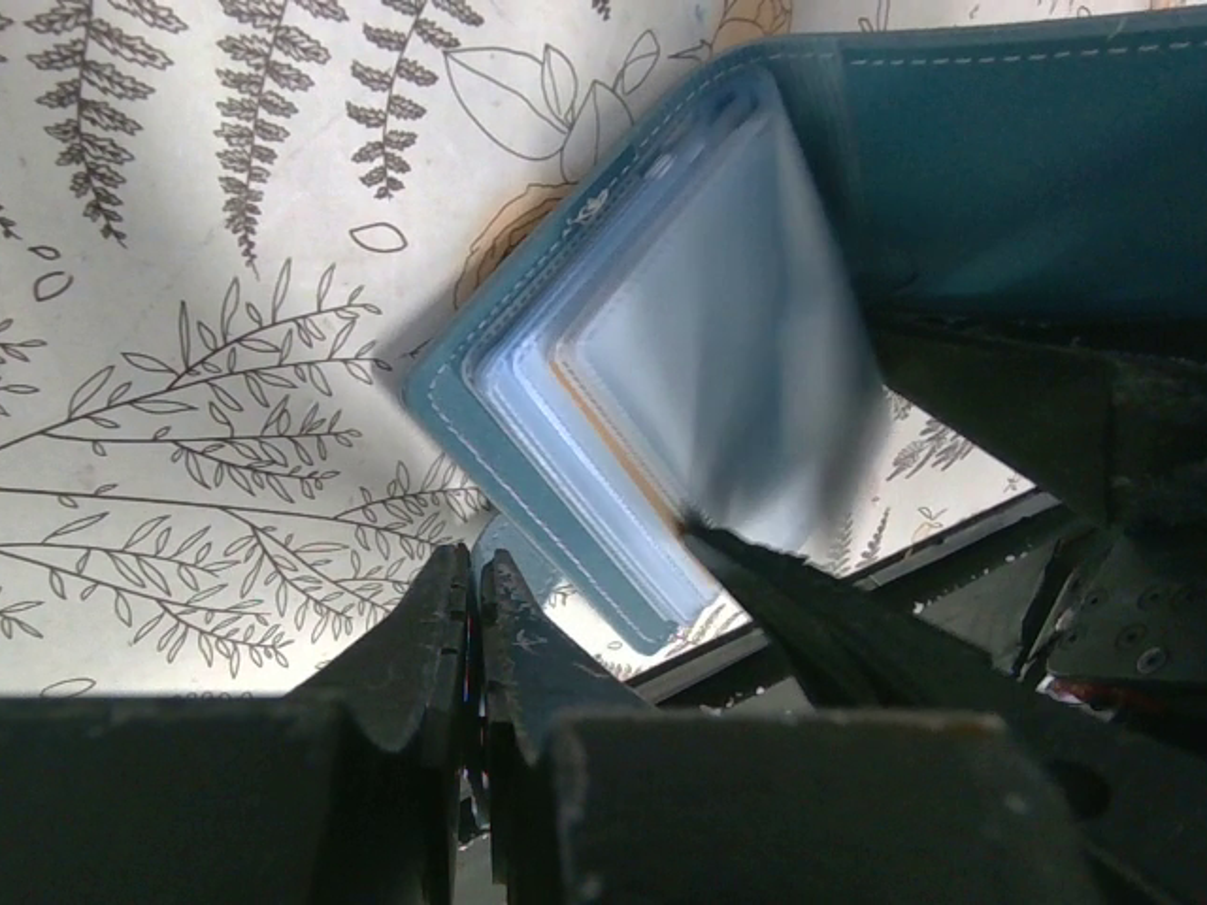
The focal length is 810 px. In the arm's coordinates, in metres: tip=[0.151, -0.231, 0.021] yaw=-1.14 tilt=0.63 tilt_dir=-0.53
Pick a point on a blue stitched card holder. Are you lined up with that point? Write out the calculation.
Blue stitched card holder: at (1043, 178)
Where the gripper would land if it went straight down: (440, 528)
Error right in the image ≈ 0.090 m
Error up in the image ≈ 0.065 m
Image right, in the arm's axes = (cos(yaw), sin(yaw)) = (cos(-1.14), sin(-1.14)) = (0.418, -0.909)
Image up, in the arm's axes = (-sin(yaw), cos(yaw)) = (0.909, 0.418)
Move = error right × image right + error up × image up = 0.090 × (0.418, -0.909) + 0.065 × (0.909, 0.418) = (0.097, -0.055) m
Target = tip + move = (0.151, -0.231) + (0.097, -0.055) = (0.248, -0.286) m
Length of the move = √(0.097² + (-0.055)²) = 0.112 m
Lined up (within 0.02 m)? 0.112 ≥ 0.02, so no
